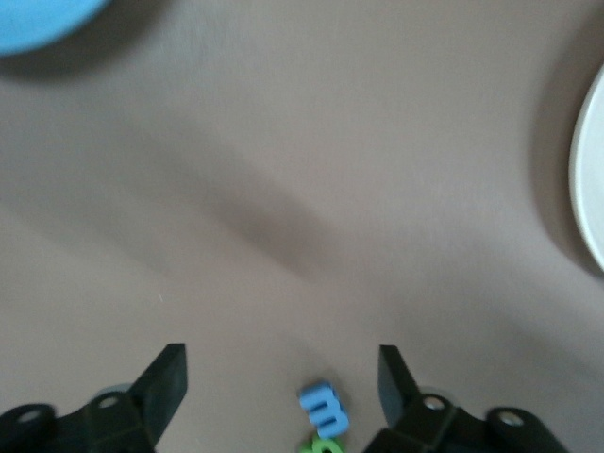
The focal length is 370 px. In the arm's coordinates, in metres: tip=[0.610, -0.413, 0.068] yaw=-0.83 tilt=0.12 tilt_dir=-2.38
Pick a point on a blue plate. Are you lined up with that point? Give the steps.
Blue plate: pixel (32, 24)
Going straight down, the gripper lands at: (288, 303)
Error right in the picture ~ -0.122 m
Error up in the picture ~ 0.162 m
Picture right, in the arm's axes = (cos(yaw), sin(yaw)) = (cos(-0.83), sin(-0.83)) = (0.675, -0.738)
Picture up, in the arm's axes = (-sin(yaw), cos(yaw)) = (0.738, 0.675)
Move = error right * picture right + error up * picture up = -0.122 * (0.675, -0.738) + 0.162 * (0.738, 0.675) = (0.037, 0.199) m
New position = tip + move = (0.610, -0.413) + (0.037, 0.199) = (0.647, -0.214) m
Distance to move = sqrt(0.037**2 + 0.199**2) = 0.202 m
Lined up (within 0.02 m)? 0.202 >= 0.02, so no
